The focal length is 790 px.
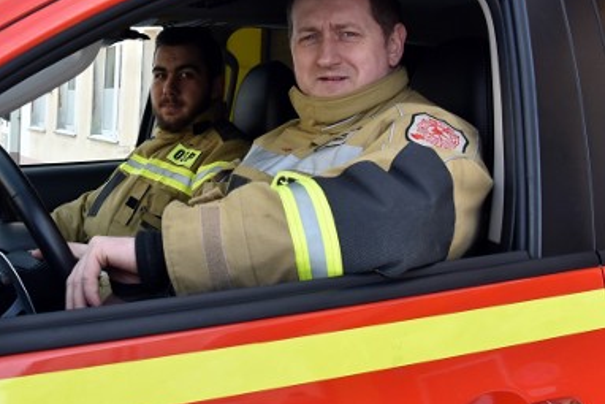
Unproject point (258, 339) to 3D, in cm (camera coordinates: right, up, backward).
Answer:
(-5, -17, -99)

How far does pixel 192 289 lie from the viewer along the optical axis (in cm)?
116

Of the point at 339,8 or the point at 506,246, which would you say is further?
the point at 339,8

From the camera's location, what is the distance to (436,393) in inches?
43.2

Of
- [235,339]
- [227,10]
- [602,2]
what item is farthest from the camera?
[227,10]

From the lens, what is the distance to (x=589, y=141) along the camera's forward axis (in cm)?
129

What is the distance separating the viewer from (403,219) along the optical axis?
3.74 feet

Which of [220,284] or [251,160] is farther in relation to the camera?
[251,160]

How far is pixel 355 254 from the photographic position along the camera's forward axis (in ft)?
3.61

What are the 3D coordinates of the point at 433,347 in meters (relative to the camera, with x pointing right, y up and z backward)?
(0.17, -0.20, -1.10)

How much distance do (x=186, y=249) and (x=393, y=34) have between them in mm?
785

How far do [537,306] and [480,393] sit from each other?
0.53ft

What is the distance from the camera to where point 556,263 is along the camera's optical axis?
125 centimetres

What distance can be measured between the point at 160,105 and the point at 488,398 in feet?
5.31

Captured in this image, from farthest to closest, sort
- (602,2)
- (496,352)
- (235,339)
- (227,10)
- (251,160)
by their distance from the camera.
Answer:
(227,10), (251,160), (602,2), (496,352), (235,339)

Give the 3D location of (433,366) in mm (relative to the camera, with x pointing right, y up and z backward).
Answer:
(174, -221, -1099)

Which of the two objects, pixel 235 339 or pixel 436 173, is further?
pixel 436 173

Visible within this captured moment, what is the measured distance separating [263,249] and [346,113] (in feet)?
1.72

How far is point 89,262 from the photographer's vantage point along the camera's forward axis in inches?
51.1

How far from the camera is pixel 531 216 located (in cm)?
126

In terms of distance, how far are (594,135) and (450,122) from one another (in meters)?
0.23

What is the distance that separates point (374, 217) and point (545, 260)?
296 millimetres

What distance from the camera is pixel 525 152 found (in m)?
1.27
